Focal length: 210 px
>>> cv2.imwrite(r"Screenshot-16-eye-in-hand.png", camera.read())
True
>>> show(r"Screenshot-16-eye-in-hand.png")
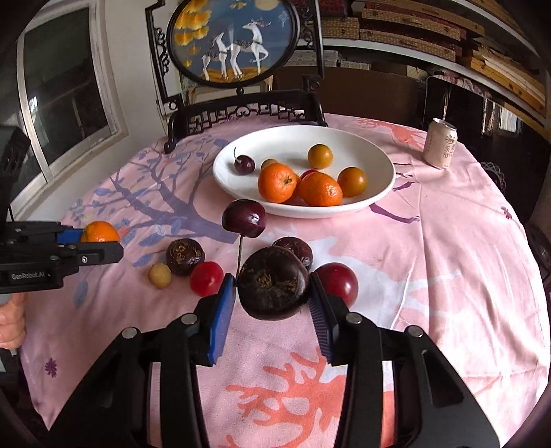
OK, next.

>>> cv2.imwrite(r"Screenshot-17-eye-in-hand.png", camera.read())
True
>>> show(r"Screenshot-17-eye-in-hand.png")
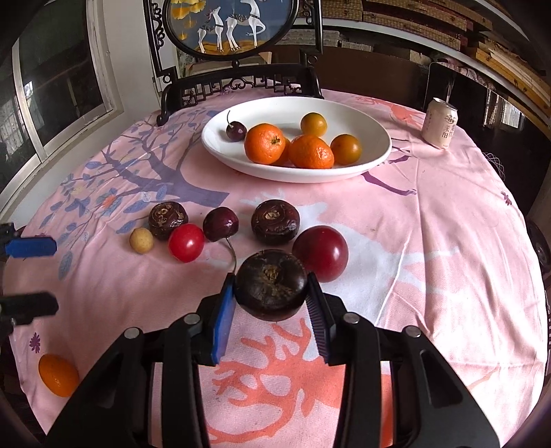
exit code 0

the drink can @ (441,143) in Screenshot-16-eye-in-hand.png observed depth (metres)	0.275
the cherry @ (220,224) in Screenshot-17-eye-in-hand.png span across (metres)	0.031
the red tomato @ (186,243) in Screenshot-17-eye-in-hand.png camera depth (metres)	0.154
